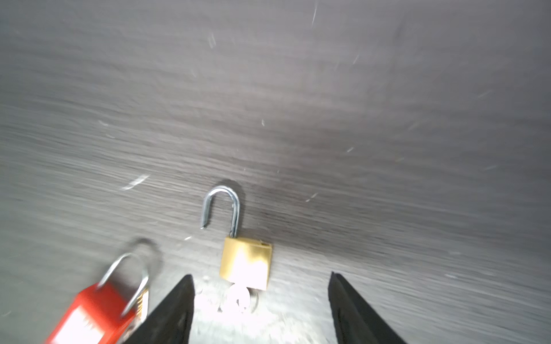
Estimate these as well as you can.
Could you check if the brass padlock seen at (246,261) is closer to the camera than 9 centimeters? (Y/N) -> N
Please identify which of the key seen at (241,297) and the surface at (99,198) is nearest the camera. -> The key seen at (241,297) is closest.
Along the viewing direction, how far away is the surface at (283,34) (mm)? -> Close to 152 millimeters.
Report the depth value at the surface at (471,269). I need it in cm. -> The camera is 12.8 centimeters from the surface at (471,269).
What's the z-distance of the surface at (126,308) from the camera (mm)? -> Somewhere near 144 millimeters.
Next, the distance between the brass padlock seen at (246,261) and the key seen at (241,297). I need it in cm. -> That's roughly 2.7 centimeters.
